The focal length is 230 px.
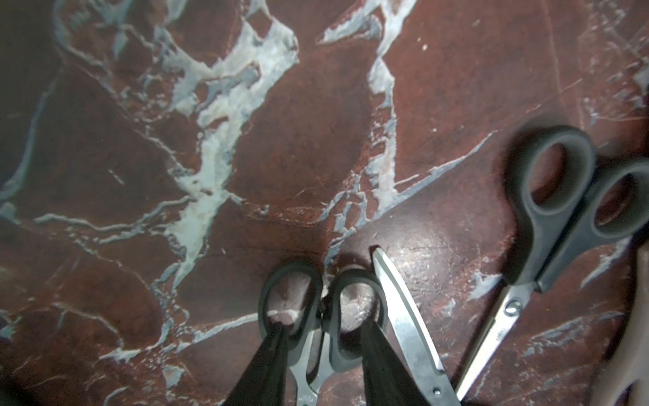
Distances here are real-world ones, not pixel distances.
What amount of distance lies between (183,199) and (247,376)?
68 mm

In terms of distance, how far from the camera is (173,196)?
95mm

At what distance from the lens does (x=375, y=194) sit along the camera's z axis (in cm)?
9.9

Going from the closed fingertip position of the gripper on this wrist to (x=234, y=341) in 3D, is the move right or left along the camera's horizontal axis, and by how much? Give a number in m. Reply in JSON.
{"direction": "left", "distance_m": 0.045}

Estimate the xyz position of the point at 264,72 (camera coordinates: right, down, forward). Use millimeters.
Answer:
(-22, -46, 86)

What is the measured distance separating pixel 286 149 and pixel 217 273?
6.2cm

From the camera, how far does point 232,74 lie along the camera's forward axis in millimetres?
85

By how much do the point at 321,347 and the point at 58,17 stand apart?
0.161 meters

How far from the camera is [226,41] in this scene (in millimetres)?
83

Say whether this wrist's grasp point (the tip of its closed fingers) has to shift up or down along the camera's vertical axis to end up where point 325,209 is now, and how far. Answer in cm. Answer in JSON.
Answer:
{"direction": "up", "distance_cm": 4.7}

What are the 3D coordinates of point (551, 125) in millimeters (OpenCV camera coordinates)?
(96, -30, 96)

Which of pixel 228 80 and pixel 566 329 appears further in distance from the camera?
pixel 566 329

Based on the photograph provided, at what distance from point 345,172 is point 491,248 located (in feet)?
0.258

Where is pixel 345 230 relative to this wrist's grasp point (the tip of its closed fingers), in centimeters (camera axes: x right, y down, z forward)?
(0.9, -3.8, 0.7)

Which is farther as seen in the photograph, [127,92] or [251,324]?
[251,324]

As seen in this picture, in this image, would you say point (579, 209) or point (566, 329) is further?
point (566, 329)

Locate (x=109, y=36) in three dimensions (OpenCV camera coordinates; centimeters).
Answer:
(-7.6, -5.5, 8.1)

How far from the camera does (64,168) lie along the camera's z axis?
0.090m

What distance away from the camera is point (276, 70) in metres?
0.086

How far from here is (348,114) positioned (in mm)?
91

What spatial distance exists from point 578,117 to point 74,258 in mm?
224

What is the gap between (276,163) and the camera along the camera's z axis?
9.4cm

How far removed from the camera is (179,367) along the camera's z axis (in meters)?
0.114

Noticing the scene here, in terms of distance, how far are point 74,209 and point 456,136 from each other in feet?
0.529

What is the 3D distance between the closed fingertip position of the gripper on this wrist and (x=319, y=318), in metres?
0.014
